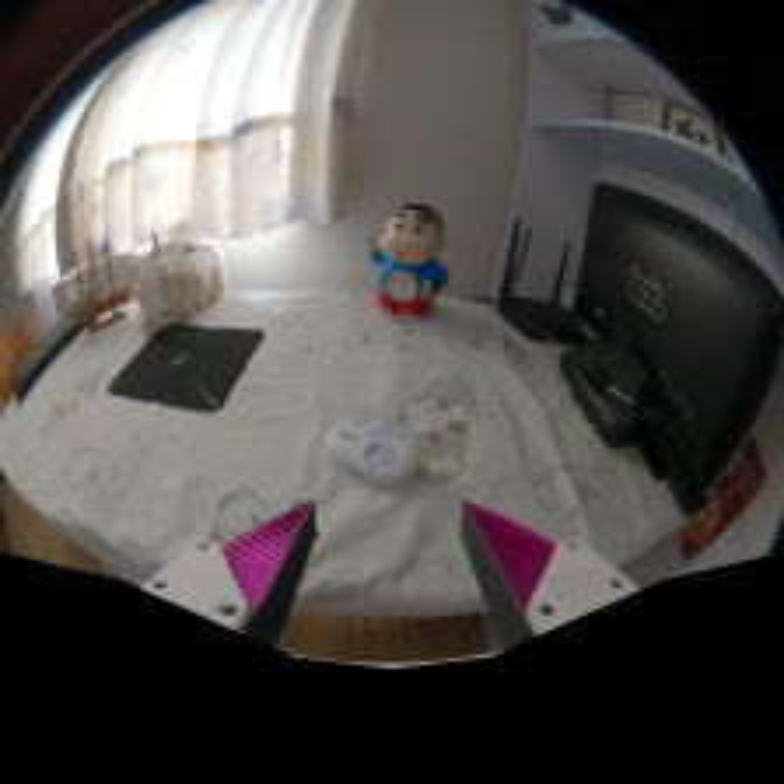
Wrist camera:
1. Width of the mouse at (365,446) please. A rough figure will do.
about 2 inches
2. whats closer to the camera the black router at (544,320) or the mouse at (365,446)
the mouse
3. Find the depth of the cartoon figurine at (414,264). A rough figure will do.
about 20 inches
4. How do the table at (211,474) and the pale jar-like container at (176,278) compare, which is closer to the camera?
the table
